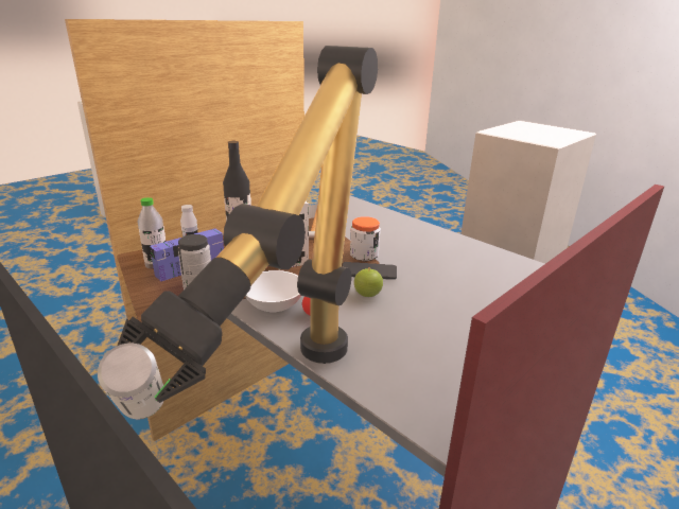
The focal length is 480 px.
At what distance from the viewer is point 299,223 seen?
642 millimetres

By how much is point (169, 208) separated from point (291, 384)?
104.2 centimetres

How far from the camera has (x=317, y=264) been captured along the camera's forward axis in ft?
2.969

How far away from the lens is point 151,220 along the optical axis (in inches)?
49.11

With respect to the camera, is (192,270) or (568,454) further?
(568,454)

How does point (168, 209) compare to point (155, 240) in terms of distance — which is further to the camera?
point (168, 209)

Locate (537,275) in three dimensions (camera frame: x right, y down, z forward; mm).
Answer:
(297, 31, 724)

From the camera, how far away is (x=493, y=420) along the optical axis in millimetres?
772

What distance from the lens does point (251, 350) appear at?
2.173 m

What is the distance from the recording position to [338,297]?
912 mm

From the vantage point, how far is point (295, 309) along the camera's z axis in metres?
1.146

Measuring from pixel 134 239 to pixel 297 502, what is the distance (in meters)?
1.078

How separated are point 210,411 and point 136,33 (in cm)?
149.5

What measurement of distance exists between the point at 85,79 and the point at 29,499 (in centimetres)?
145.2

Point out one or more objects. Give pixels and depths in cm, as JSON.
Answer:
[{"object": "phone", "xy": [382, 268], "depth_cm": 131.6}, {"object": "bottle", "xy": [150, 229], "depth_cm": 125.2}, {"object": "jar", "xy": [365, 239], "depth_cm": 133.4}, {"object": "bowl", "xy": [274, 291], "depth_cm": 119.8}]

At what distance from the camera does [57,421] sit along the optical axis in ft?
3.402

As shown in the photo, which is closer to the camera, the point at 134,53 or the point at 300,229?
the point at 300,229

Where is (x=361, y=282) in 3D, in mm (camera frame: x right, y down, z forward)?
(53, 68, 1168)
